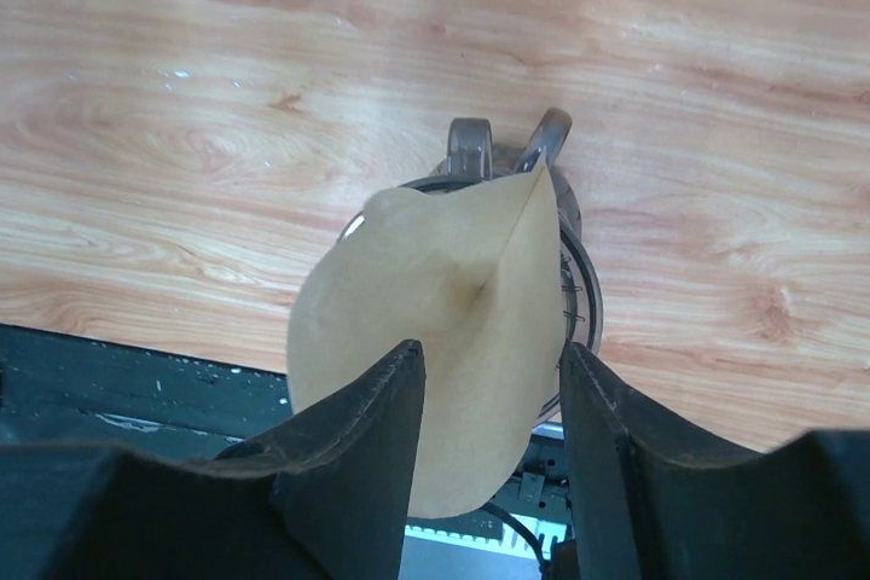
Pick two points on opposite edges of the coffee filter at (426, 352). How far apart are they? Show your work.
Physical span ≈ 10.4 cm
Edge pixels: (414, 190), (439, 516)
Apparent span = √((439 − 414)² + (516 − 190)²) = 327 px
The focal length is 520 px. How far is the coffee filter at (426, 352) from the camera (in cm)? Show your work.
Distance from the camera = focal length × physical span ÷ apparent span = 520 × 10.4 ÷ 327 = 16.5 cm
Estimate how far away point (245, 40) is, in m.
0.333
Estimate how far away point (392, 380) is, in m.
0.109
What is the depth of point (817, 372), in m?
0.366
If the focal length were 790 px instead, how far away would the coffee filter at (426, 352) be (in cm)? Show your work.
Distance from the camera = focal length × physical span ÷ apparent span = 790 × 10.4 ÷ 327 = 25.1 cm
